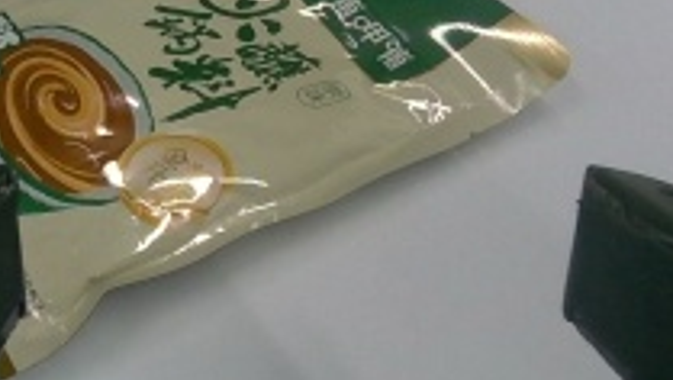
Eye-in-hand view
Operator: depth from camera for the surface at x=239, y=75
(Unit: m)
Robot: 0.200
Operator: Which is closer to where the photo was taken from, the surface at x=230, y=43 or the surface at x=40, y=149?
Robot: surface at x=40, y=149
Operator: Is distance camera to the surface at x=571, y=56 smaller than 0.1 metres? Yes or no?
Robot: no
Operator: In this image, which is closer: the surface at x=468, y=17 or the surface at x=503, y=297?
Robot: surface at x=503, y=297
